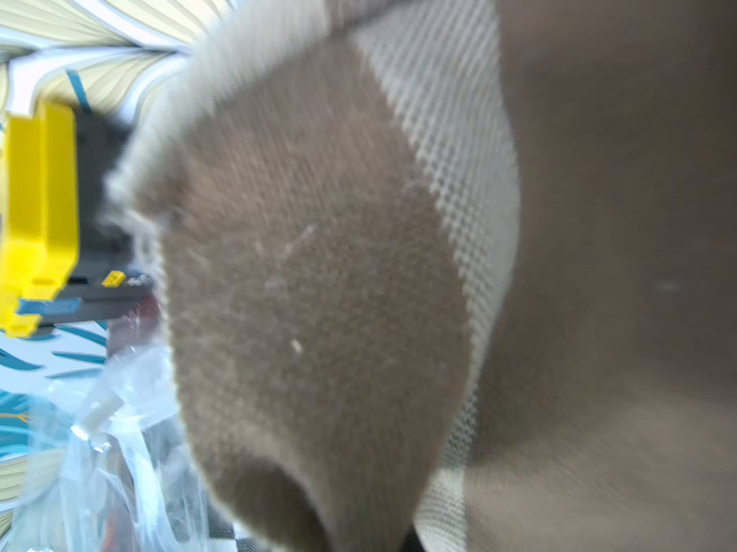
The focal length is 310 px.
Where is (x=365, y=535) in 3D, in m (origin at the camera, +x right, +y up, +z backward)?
(-0.001, -0.046, -0.059)

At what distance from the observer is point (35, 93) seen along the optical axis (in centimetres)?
31.6

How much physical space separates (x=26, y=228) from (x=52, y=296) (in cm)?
11.9

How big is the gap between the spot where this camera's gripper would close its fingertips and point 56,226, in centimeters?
37.0

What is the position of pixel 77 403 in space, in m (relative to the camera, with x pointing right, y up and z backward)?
(-0.642, -0.261, -0.650)

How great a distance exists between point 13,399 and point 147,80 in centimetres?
67.5

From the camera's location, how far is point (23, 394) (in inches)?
23.06

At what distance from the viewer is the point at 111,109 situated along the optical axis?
13.93 inches

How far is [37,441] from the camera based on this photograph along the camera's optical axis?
23.32 inches

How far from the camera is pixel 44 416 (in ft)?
1.987

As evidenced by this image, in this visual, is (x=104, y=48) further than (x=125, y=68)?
No

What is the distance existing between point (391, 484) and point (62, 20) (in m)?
0.409

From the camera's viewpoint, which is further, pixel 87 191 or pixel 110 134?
pixel 110 134

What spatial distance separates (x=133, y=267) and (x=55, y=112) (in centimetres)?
17.1

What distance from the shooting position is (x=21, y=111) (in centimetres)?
33.4

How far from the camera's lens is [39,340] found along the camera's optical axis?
24.19 inches

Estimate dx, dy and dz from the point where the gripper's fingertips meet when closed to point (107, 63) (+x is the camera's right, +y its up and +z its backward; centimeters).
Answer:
(-25.9, 25.0, -19.9)

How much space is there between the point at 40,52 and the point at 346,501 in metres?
0.444

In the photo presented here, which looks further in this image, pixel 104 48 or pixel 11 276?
pixel 11 276

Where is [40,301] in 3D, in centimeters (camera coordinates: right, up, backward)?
(-41.1, -2.9, -36.5)

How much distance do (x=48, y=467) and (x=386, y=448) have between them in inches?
35.97

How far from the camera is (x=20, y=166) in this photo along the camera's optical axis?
0.938ft

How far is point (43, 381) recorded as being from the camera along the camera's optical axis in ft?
2.004
